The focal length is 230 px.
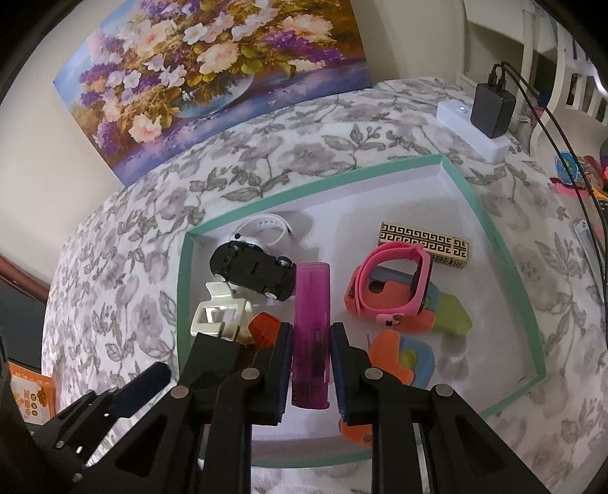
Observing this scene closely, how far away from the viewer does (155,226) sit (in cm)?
30.5

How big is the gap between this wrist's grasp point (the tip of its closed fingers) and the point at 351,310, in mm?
50

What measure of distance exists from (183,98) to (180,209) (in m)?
0.23

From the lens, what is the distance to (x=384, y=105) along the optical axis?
0.964 feet

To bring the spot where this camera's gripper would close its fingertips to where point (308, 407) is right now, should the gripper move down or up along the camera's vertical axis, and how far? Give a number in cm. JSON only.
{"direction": "down", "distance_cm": 3.7}

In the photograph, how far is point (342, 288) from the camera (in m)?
0.19

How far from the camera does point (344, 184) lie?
0.716 ft

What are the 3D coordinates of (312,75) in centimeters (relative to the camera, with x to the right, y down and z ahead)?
(0.8, -33.5, 30.6)

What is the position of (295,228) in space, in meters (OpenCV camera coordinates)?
(-0.012, -0.039, 0.229)

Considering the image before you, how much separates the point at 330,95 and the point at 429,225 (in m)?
0.32

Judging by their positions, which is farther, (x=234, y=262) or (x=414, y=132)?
(x=414, y=132)

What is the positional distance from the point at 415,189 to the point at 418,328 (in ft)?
0.47

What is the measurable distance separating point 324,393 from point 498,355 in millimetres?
150

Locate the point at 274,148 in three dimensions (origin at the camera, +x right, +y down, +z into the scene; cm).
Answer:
(-4.7, -16.9, 29.9)

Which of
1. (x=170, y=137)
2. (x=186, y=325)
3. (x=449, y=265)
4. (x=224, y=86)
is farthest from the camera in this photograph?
(x=170, y=137)

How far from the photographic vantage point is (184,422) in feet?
0.17

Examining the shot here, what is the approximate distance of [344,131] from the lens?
0.28m

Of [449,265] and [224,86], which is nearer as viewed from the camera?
[449,265]

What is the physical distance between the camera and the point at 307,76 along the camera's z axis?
1.006ft

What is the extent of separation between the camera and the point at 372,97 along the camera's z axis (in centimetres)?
31.1

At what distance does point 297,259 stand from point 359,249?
57 mm

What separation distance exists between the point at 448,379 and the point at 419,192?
178 mm

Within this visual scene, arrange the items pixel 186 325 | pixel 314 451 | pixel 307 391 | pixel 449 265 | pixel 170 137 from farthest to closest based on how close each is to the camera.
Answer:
pixel 170 137 > pixel 186 325 > pixel 449 265 > pixel 314 451 > pixel 307 391

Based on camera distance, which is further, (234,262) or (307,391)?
(234,262)

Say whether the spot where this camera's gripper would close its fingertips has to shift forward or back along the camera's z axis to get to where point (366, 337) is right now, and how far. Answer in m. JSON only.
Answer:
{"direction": "forward", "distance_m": 0.043}

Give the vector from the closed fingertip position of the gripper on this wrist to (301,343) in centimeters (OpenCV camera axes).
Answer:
(-0.5, 0.3, -1.1)

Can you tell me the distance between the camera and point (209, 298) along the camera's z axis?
223 millimetres
